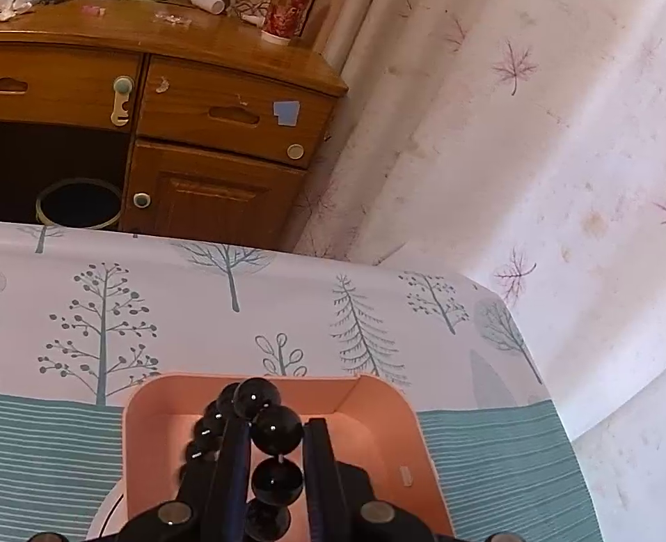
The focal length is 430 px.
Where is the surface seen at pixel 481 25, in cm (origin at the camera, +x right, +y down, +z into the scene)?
(17.8, -28.4, 41.5)

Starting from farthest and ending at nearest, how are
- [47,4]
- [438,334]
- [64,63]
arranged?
[47,4], [64,63], [438,334]

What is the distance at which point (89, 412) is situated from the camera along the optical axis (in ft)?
0.722

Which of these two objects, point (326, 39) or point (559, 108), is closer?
point (559, 108)

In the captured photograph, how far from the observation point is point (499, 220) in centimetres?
54.0

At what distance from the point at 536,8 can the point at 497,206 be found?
264mm

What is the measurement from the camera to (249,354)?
12.07 inches

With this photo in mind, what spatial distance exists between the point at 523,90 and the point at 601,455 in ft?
1.360

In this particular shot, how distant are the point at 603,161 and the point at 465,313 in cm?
23.7

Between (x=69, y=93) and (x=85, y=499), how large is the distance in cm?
66.3

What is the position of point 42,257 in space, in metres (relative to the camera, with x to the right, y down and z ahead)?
(-0.230, -0.016, 0.285)

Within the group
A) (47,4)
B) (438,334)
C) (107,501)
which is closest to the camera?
(107,501)

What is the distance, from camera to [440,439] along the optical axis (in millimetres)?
320

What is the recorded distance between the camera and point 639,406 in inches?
12.30

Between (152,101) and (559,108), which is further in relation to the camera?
(152,101)

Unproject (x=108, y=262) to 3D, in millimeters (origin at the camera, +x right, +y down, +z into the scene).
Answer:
(-180, -10, 311)

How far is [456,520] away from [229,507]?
26.9 centimetres

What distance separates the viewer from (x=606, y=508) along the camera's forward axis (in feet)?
1.033

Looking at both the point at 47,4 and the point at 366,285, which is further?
the point at 47,4

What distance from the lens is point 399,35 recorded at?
0.604m

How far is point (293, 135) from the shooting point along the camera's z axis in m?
0.765

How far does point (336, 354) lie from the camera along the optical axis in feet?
1.123

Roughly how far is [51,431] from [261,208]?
69.5 cm
